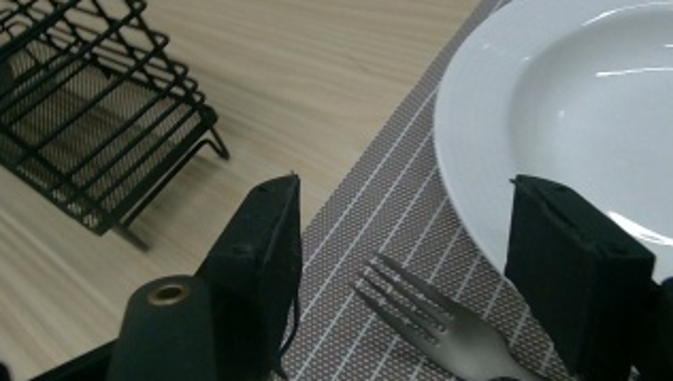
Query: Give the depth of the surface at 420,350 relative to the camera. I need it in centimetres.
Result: Around 16.4 centimetres.
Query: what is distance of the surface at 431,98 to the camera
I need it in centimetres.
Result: It's 24.9 centimetres away.
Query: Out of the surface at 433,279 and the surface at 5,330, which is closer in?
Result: The nearer one is the surface at 433,279.
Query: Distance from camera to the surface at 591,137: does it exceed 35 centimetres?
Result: No
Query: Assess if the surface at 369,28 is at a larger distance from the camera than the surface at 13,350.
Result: Yes
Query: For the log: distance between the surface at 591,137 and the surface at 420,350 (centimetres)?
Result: Around 12.6 centimetres.
